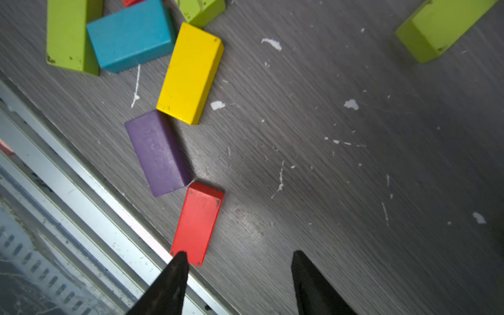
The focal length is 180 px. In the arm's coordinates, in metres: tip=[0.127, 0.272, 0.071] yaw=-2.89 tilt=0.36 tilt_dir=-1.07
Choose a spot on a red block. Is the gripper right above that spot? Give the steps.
Red block: pixel (203, 198)
Going straight down, the gripper lands at: (250, 212)
Gap right in the image ≈ -0.036 m
Gap up in the image ≈ 0.016 m
Image right, in the arm's axes = (cos(yaw), sin(yaw)) = (cos(-2.89), sin(-2.89)) = (-0.969, -0.249)
Image up, in the arm's axes = (-sin(yaw), cos(yaw)) = (0.249, -0.969)
Move = gap right * image right + gap up * image up = -0.036 * (-0.969, -0.249) + 0.016 * (0.249, -0.969) = (0.039, -0.007) m
Goal = tip + move = (0.127, 0.272) + (0.039, -0.007) = (0.166, 0.265) m
Length of the move = sqrt(0.039^2 + (-0.007)^2) = 0.040 m
Lined up (within 0.02 m)? 0.040 >= 0.02, so no
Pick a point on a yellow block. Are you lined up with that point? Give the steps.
Yellow block: pixel (198, 50)
Going straight down, the gripper lands at: (250, 212)
Gap right in the image ≈ -0.037 m
Gap up in the image ≈ 0.118 m
Image right, in the arm's axes = (cos(yaw), sin(yaw)) = (cos(-2.89), sin(-2.89)) = (-0.969, -0.249)
Image up, in the arm's axes = (-sin(yaw), cos(yaw)) = (0.249, -0.969)
Move = gap right * image right + gap up * image up = -0.037 * (-0.969, -0.249) + 0.118 * (0.249, -0.969) = (0.065, -0.105) m
Goal = tip + move = (0.127, 0.272) + (0.065, -0.105) = (0.192, 0.167) m
Length of the move = sqrt(0.065^2 + (-0.105)^2) = 0.123 m
Lined up (within 0.02 m)? 0.123 >= 0.02, so no
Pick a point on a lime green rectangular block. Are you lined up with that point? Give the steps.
Lime green rectangular block: pixel (200, 11)
Going straight down, the gripper lands at: (250, 212)
Gap right in the image ≈ -0.035 m
Gap up in the image ≈ 0.142 m
Image right, in the arm's axes = (cos(yaw), sin(yaw)) = (cos(-2.89), sin(-2.89)) = (-0.969, -0.249)
Image up, in the arm's axes = (-sin(yaw), cos(yaw)) = (0.249, -0.969)
Move = gap right * image right + gap up * image up = -0.035 * (-0.969, -0.249) + 0.142 * (0.249, -0.969) = (0.069, -0.129) m
Goal = tip + move = (0.127, 0.272) + (0.069, -0.129) = (0.196, 0.143) m
Length of the move = sqrt(0.069^2 + (-0.129)^2) = 0.146 m
Lined up (within 0.02 m)? 0.146 >= 0.02, so no
